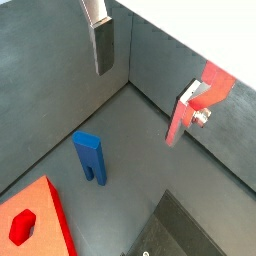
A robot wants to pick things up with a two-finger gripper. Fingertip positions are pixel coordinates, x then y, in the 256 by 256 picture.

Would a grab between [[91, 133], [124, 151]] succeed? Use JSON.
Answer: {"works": false, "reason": "slips"}

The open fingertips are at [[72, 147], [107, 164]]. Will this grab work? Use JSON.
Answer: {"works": true}

